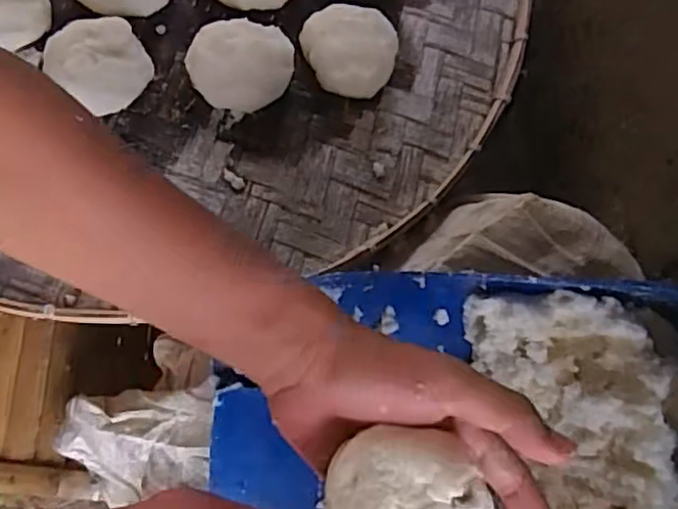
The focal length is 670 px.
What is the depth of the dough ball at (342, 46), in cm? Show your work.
Edge pixels: (299, 48), (399, 48)
True size ≈ 8.7 cm
Size in pixels = 399 − 299 = 100 px
Distance from the camera = focal length × true size ÷ size in pixels = 670 × 8.7 ÷ 100 = 58.3 cm
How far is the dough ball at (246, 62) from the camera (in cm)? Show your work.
Edge pixels: (184, 65), (295, 65)
True size ≈ 9.2 cm
Size in pixels = 295 − 184 = 111 px
Distance from the camera = focal length × true size ÷ size in pixels = 670 × 9.2 ÷ 111 = 55.5 cm
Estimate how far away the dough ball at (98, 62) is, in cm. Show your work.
Edge pixels: (58, 29), (137, 99)
True size ≈ 8.5 cm
Size in pixels = √((137 − 58)² + (99 − 29)²) = 106 px
Distance from the camera = focal length × true size ÷ size in pixels = 670 × 8.5 ÷ 106 = 53.7 cm
